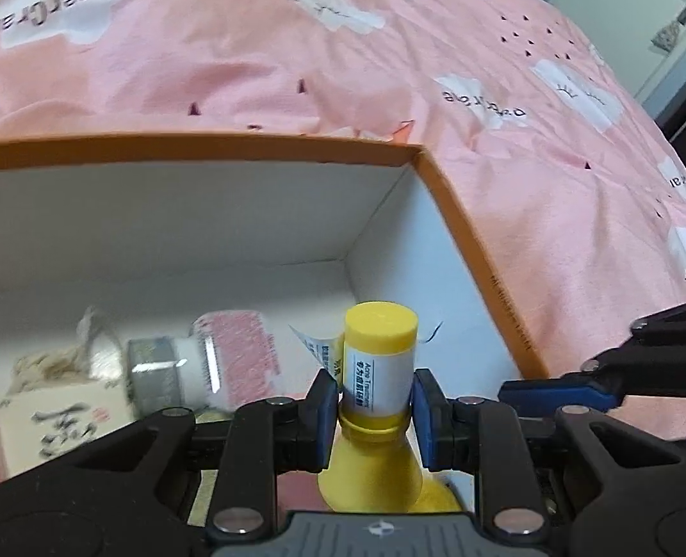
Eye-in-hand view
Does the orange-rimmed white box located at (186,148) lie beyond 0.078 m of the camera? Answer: yes
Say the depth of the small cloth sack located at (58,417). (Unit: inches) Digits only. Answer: 7.1
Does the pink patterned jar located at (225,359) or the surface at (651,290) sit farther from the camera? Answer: surface at (651,290)
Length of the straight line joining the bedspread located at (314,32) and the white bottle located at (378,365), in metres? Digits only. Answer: 0.459
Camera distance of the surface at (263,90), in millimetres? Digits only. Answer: 382
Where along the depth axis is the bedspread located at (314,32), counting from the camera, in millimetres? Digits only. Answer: 478
